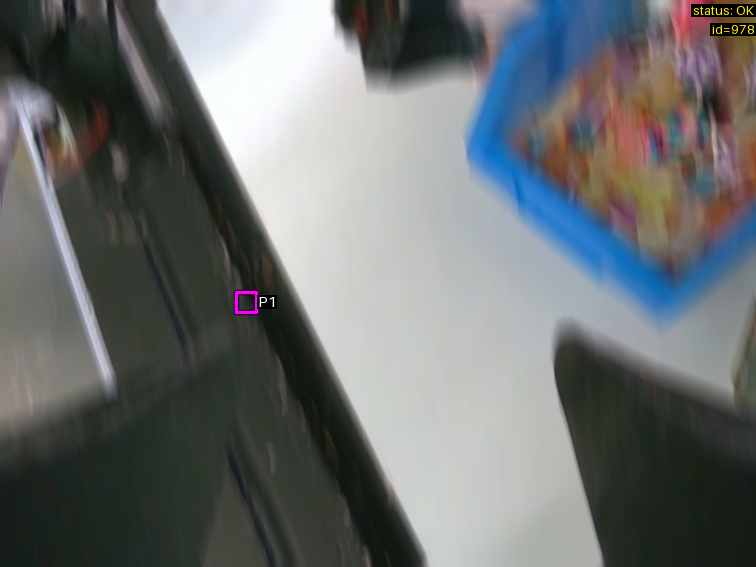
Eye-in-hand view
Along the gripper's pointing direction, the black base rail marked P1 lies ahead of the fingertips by 146 mm.
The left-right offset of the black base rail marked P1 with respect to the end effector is 112 mm to the left.
